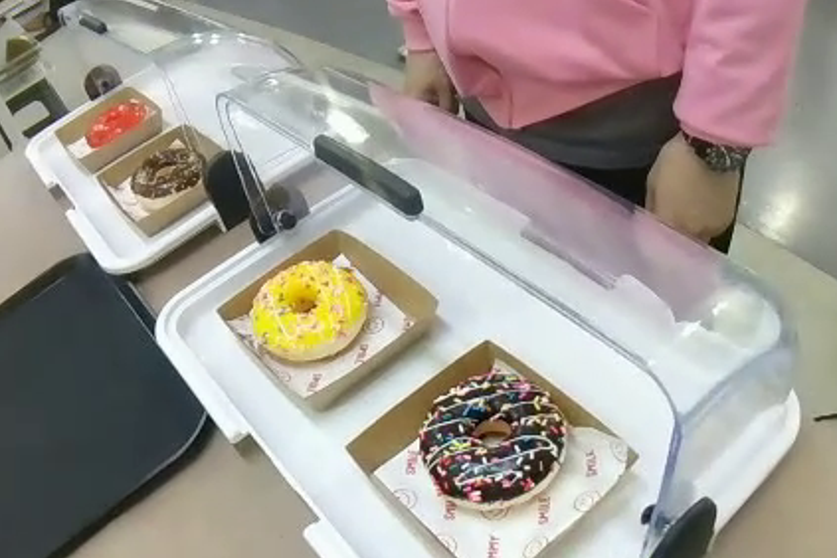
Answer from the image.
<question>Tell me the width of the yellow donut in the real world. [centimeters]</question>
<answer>9.2 centimeters</answer>
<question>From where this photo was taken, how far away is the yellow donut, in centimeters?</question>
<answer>57.8 centimeters</answer>
